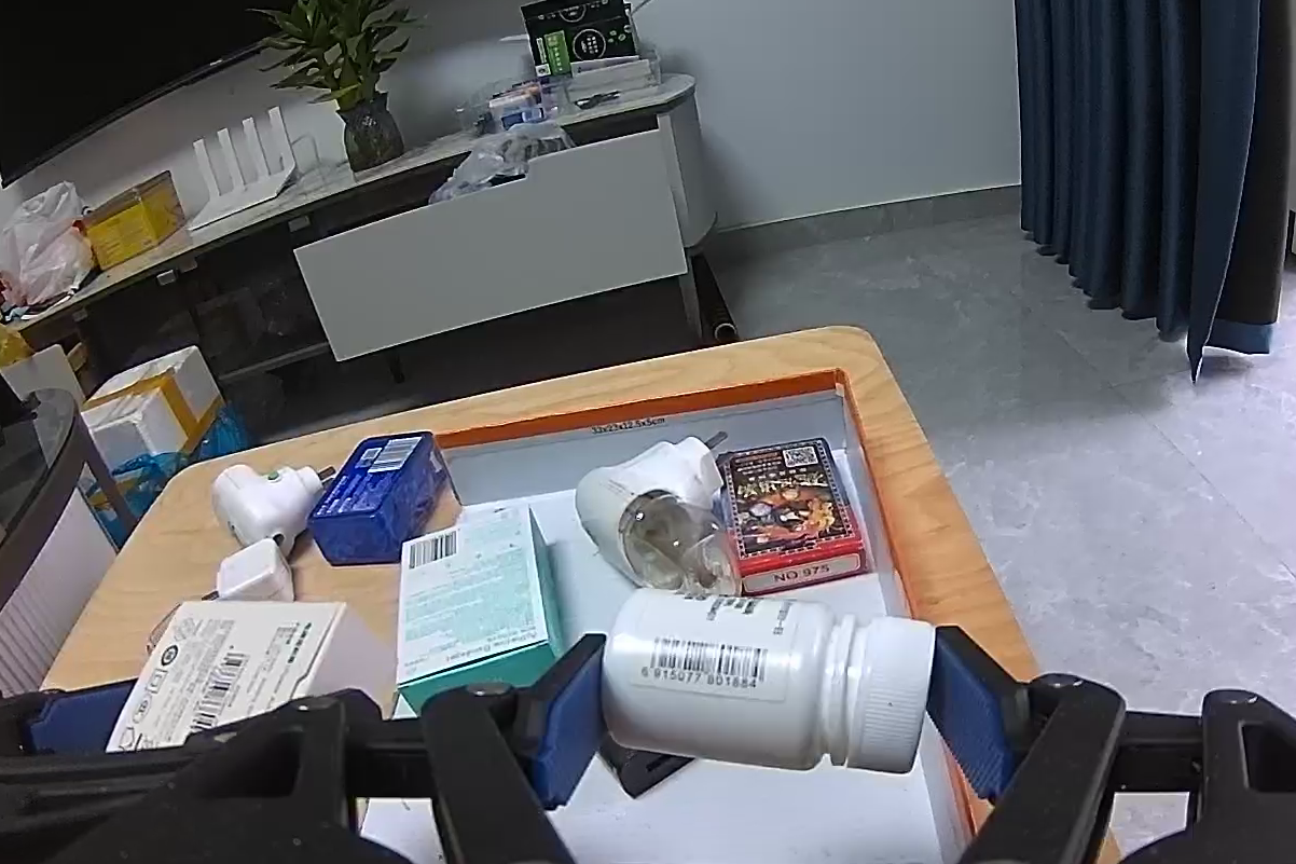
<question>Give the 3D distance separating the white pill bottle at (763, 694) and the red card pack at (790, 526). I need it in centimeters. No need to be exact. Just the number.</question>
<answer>24</answer>
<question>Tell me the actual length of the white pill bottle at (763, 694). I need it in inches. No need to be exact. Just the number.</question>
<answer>2</answer>
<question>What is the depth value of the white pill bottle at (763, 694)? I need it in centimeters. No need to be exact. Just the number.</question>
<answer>12</answer>
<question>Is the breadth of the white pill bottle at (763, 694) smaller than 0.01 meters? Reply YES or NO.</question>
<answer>NO</answer>
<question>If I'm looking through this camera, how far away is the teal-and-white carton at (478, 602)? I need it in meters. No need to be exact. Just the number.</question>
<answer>0.32</answer>
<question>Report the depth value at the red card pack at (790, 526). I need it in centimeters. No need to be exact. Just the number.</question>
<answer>36</answer>
